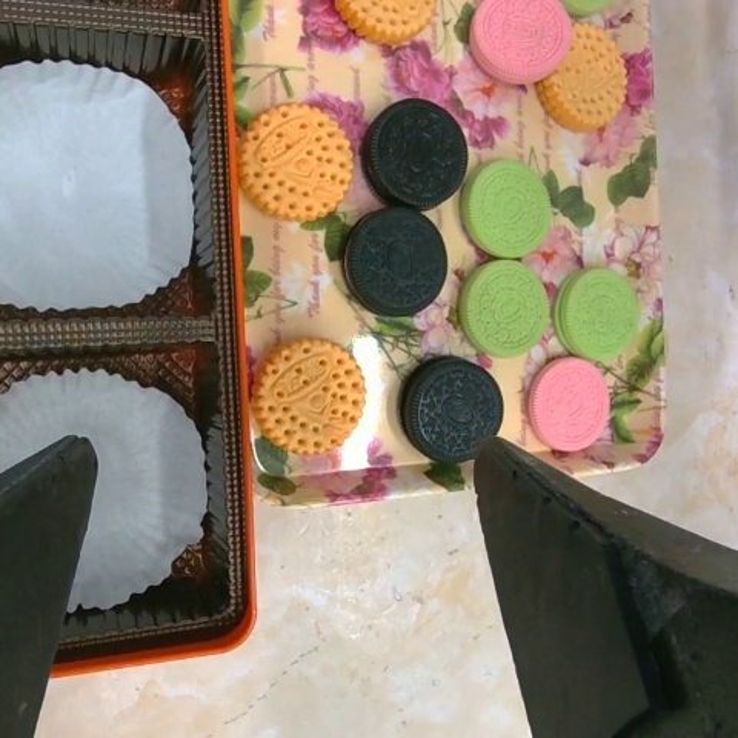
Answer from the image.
Looking at this image, is the tray at column 305, row 60 placed to the right or the left of the paper cup at column 51, row 188?

right

Relative to the photo, should the tray at column 305, row 60 be pushed down or up so it arrives at the paper cup at column 51, row 188?

down

After a forward step of 40 cm, would the gripper's fingertips sit beyond the tray at column 305, row 60? Answer yes or no.

yes

